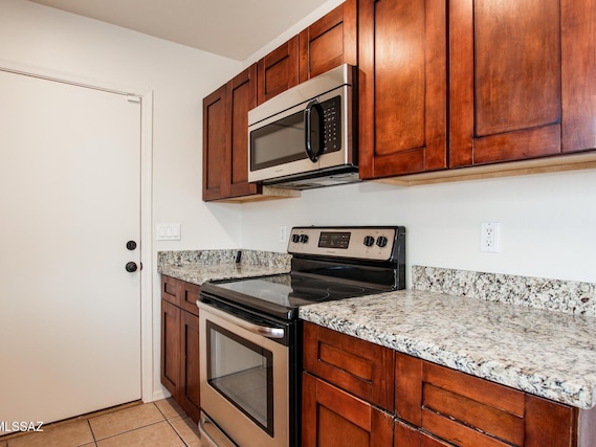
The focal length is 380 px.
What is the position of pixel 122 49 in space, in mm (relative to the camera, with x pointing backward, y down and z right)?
(-2422, -1136, -1152)

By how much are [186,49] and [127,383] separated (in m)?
2.33

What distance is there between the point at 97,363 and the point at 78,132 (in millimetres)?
1441

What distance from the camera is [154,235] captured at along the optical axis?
2.52 m

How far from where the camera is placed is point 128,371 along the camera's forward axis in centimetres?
242

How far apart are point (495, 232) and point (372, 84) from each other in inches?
27.9

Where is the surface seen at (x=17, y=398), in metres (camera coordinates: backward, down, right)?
(-2.07, 0.99, -1.59)

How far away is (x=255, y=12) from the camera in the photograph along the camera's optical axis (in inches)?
88.2

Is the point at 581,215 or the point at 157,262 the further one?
the point at 157,262

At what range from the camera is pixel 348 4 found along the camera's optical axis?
1.51 metres

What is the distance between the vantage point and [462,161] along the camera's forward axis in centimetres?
115

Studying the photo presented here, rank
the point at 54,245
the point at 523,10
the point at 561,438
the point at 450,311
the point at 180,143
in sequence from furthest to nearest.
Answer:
the point at 180,143 → the point at 54,245 → the point at 450,311 → the point at 523,10 → the point at 561,438

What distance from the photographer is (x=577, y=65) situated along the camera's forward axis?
0.92 meters

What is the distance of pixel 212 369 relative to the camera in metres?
1.81

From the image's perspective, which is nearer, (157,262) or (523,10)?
(523,10)

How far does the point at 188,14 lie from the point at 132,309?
1.89 metres

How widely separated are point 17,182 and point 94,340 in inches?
40.9

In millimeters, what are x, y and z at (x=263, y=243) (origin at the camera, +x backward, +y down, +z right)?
(-2673, 142, -248)

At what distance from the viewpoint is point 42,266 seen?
2.15 metres

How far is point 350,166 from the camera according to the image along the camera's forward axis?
4.89ft

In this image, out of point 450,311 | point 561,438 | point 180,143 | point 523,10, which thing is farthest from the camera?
point 180,143

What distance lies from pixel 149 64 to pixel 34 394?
7.11ft

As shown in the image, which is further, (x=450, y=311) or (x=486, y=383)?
(x=450, y=311)
